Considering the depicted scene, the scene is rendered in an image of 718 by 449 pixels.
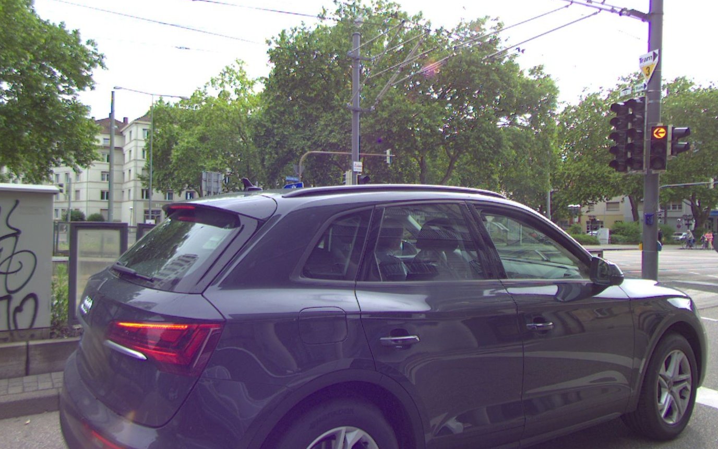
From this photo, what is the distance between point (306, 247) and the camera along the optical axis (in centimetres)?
225

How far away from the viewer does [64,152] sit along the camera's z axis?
2991 cm

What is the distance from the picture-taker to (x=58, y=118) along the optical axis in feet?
97.3

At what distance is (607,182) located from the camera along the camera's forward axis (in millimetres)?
74369

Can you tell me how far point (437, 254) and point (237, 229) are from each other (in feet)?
4.10

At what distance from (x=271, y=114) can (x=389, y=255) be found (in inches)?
1682

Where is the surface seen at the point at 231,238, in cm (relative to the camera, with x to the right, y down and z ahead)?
(-53, 6, 210)

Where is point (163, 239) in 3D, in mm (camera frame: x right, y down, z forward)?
(-1182, 88, 3005)

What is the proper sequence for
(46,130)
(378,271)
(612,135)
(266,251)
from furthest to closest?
(46,130) → (612,135) → (378,271) → (266,251)

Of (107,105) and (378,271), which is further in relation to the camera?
(107,105)

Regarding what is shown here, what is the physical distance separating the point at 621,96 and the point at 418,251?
9.29 metres

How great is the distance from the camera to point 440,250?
3148 millimetres

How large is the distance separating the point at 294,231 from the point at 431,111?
35325 millimetres

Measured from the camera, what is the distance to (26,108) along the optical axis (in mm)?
30558

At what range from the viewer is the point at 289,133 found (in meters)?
44.8

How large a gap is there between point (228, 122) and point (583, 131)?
51.1 metres

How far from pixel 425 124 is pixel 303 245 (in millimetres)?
35731

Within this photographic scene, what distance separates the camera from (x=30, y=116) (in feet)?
99.3

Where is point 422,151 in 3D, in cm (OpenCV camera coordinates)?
(543, -606, 4509)

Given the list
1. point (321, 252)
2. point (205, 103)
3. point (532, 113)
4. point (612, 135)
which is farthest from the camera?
point (205, 103)

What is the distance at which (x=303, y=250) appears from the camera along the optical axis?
7.40 feet

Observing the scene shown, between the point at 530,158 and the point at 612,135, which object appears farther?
the point at 530,158
